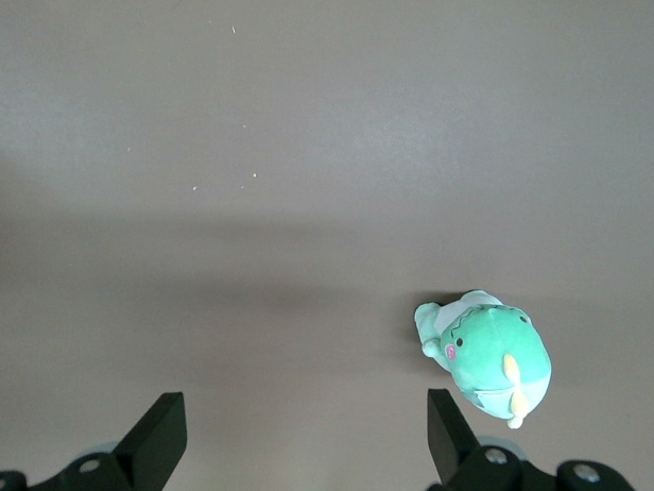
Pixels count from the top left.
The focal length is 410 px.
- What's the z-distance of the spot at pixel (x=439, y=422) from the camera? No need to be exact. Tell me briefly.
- The spot at pixel (x=439, y=422) sits 13 centimetres from the camera.
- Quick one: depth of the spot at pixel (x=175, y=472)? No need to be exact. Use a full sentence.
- From the viewpoint of this photo, the spot at pixel (x=175, y=472) is 62 centimetres away.
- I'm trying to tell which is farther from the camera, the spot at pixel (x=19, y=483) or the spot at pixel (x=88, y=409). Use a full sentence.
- Looking at the spot at pixel (x=19, y=483) and the spot at pixel (x=88, y=409), the one further back is the spot at pixel (x=88, y=409).
